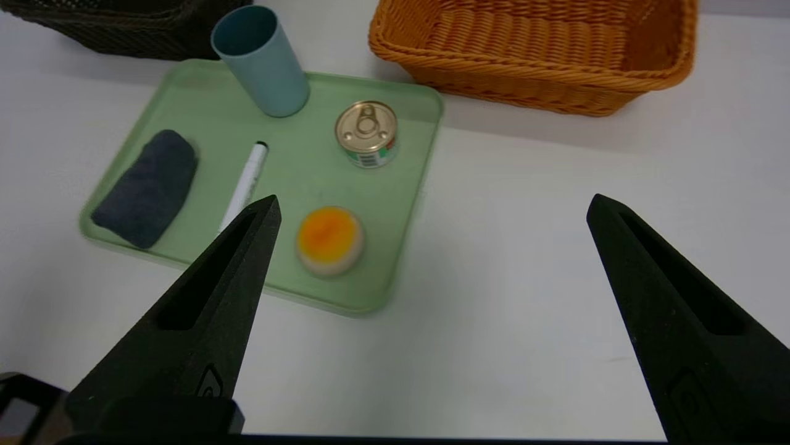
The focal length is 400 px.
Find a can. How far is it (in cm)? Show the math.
Location: (366, 127)
Edge pixels: (366, 101), (366, 167)
Apparent span = 167 - 101 = 66 px
Real span: about 7.2 cm
Distance = focal length * real span / apparent span = 400 * 7.2 / 66 = 43.6 cm
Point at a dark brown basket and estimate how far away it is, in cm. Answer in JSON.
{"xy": [138, 28], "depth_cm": 45.2}
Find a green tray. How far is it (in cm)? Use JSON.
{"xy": [201, 105], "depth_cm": 50.8}
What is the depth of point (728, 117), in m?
0.402
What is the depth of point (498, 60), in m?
0.361
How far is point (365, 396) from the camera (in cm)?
34.6
